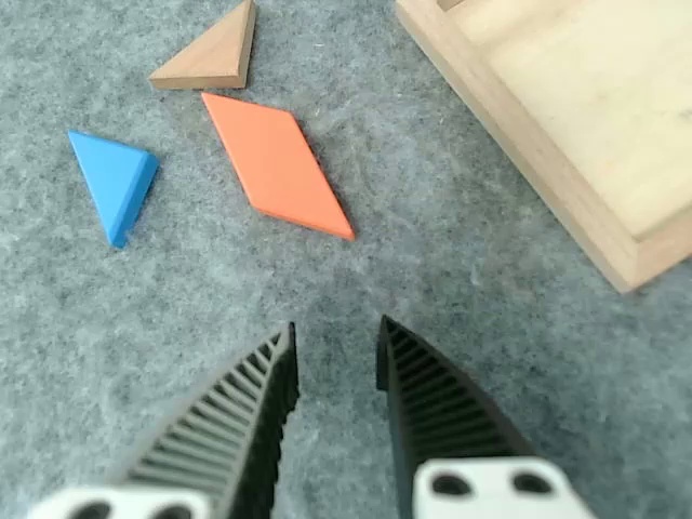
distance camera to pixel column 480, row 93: 158 mm.
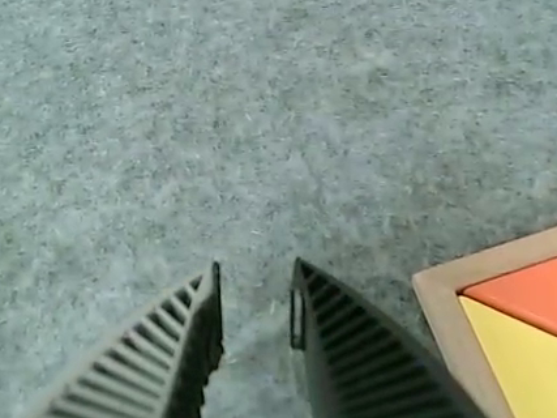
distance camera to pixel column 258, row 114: 209 mm.
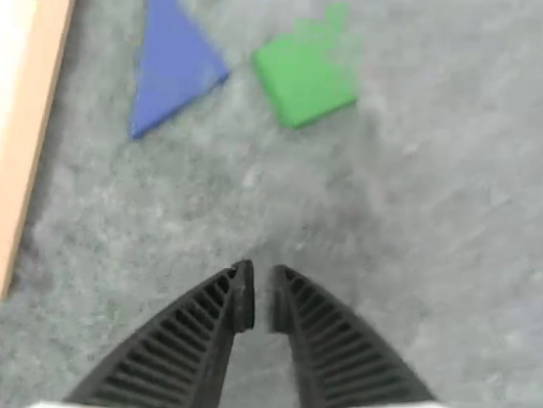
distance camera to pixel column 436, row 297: 210 mm.
